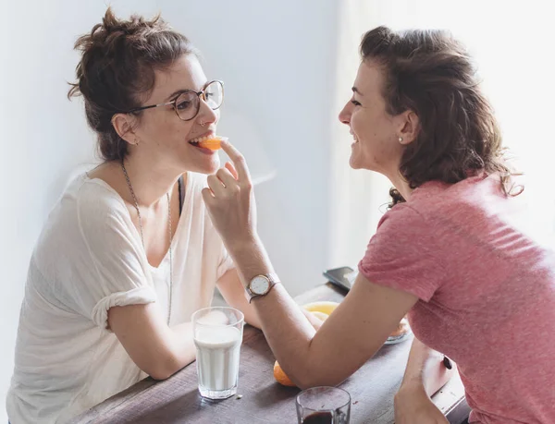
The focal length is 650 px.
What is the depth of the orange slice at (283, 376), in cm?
117.5
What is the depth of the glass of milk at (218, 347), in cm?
114.8
